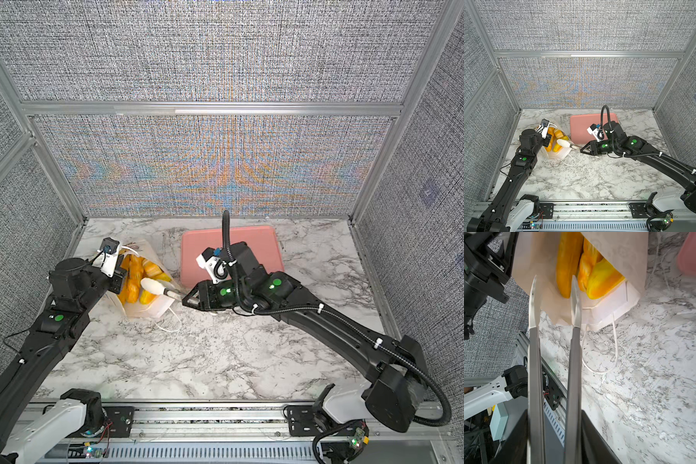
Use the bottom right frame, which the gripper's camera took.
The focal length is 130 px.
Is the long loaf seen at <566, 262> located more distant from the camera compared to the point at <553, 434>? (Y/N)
N
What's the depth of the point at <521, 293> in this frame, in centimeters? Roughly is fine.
56
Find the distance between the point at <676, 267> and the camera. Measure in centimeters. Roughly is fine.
28
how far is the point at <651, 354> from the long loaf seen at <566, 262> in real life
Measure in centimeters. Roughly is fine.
24
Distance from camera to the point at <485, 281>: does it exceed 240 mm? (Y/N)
N
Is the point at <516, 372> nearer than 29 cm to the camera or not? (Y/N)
N
